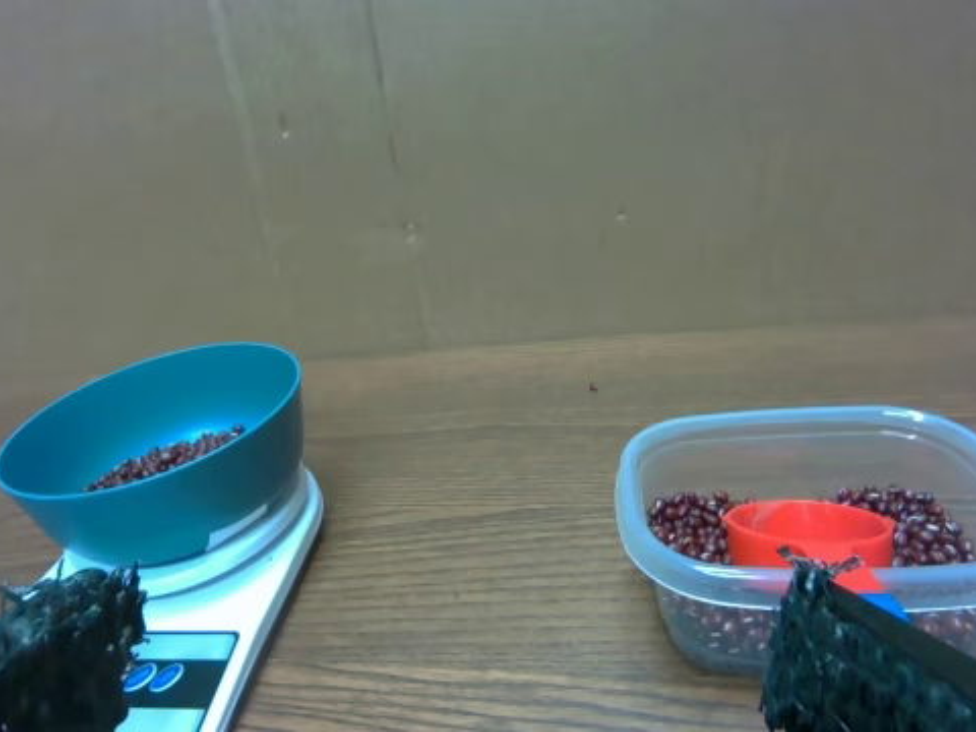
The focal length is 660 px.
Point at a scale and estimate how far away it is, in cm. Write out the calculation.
Position in the image: (216, 592)
Edge pixels: (143, 568), (275, 627)
Apparent span = sqrt((275 - 143)**2 + (627 - 568)**2) = 145 px
Real span ~ 7.6 cm
Depth = focal length * real span / apparent span = 660 * 7.6 / 145 = 34.6 cm
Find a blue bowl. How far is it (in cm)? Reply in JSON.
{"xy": [190, 393], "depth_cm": 45.1}
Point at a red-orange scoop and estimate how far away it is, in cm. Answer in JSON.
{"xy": [830, 531], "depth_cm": 27.6}
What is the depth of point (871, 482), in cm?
32.4
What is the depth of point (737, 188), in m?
0.546
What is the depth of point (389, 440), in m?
0.508
